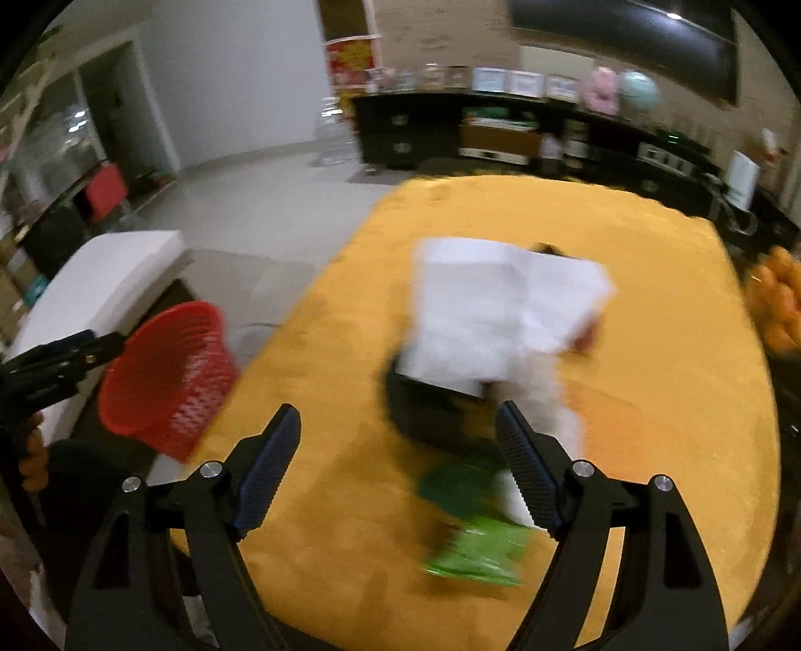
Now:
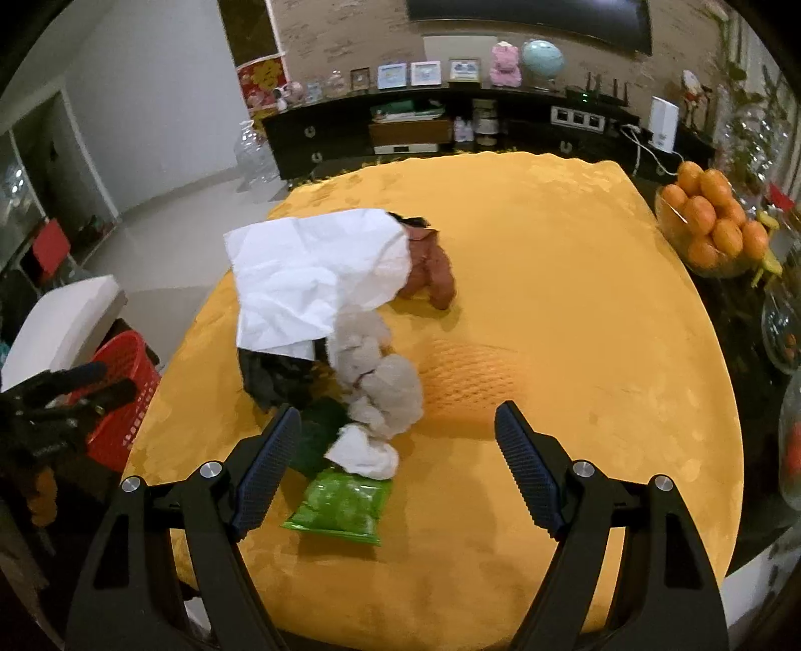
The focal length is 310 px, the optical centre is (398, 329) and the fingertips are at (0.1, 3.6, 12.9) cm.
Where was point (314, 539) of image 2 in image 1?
[451, 582]
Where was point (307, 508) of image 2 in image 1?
[458, 554]
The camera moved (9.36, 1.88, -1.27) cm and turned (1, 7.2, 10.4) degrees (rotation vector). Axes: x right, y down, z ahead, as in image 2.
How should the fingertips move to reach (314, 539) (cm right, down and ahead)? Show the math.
Same point in image 1: (451, 582)
Lens distortion: too large to triangulate
Depth by eye ≈ 16.3 cm
Right of the camera ≈ -5.6 cm
Down from the camera ≈ 13.8 cm
From the fingertips = (right, down, depth) - fingertips = (-5.6, 13.8, 16.3) - (0.1, 3.6, 12.9) = (-5.7, 10.2, 3.4) cm
If I closed now, would that point be between the fingertips? no
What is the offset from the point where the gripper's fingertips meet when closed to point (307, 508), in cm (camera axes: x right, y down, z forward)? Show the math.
Same point in image 1: (458, 554)
Lens distortion: too large to triangulate
Depth by eye ≈ 15.8 cm
Right of the camera ≈ -5.5 cm
Down from the camera ≈ 10.7 cm
From the fingertips = (right, down, depth) - fingertips = (-5.5, 10.7, 15.8) - (0.1, 3.6, 12.9) = (-5.6, 7.1, 2.9) cm
If I closed now, would that point be between the fingertips? no
